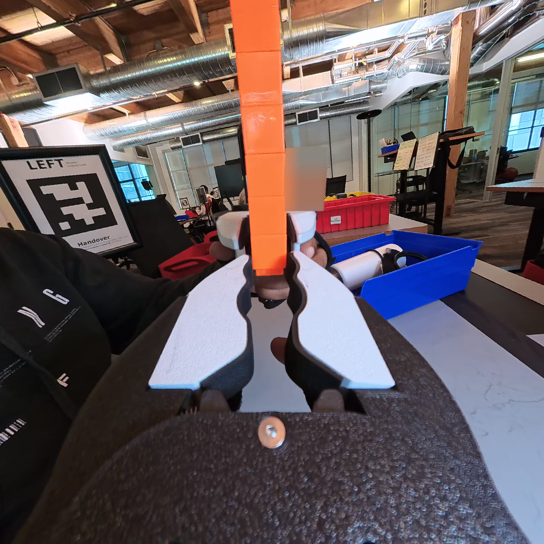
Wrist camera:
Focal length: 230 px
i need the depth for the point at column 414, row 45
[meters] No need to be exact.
About 3.81 m from the camera.
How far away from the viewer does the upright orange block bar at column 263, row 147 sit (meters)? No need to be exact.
Roughly 0.11 m from the viewpoint.
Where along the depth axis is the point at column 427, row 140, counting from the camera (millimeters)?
Approximately 2365 mm.
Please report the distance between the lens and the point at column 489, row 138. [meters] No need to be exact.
Somewhere near 4.48 m.
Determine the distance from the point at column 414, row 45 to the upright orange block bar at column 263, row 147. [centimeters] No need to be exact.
Looks like 576 cm.
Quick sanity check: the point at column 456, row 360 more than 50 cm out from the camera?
no
